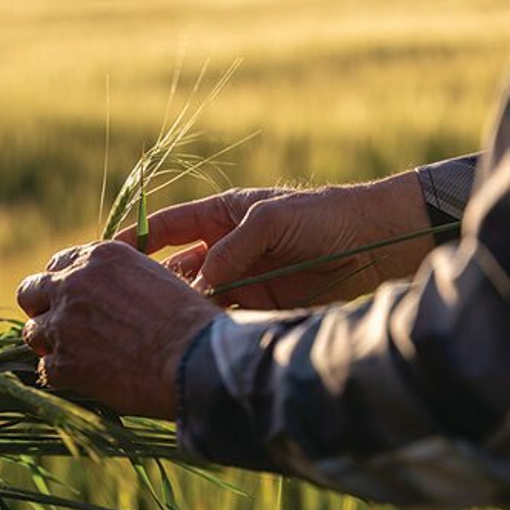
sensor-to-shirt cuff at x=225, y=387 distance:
1.22 m
